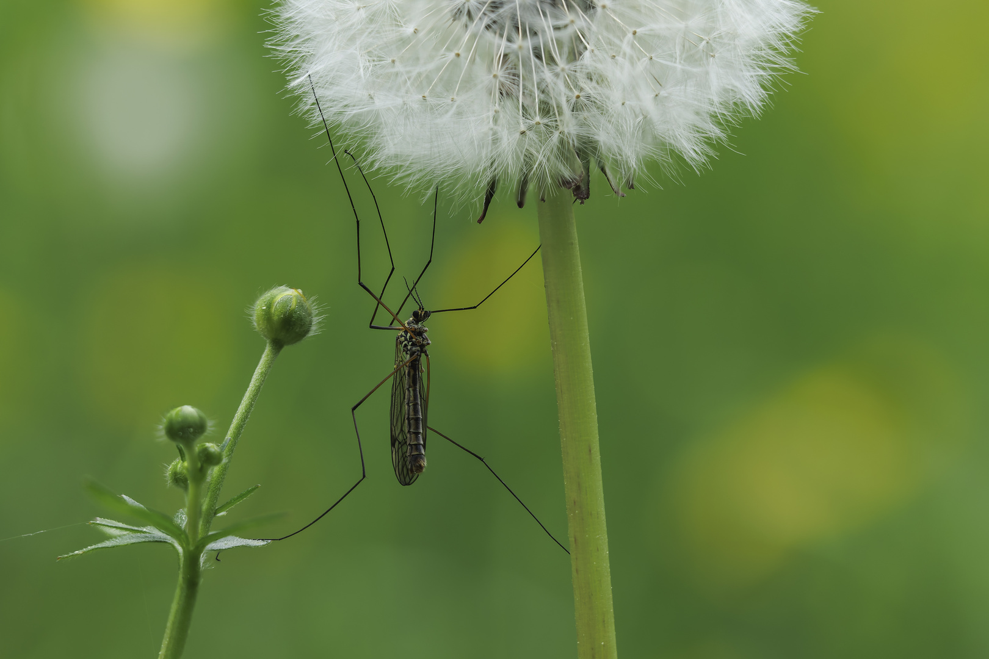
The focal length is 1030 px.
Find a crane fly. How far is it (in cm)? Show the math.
Pixel: (406, 362)
Edge pixels: (314, 93), (421, 472)
Size in pixels = √((421 − 314)² + (472 − 93)²) = 394 px
Real size ≈ 3.1 cm
Depth = focal length × real size ÷ size in pixels = 1030 × 3.1 ÷ 394 = 8.1 cm
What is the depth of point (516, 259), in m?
0.09
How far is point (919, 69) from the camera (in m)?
0.09
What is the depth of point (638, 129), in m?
0.06
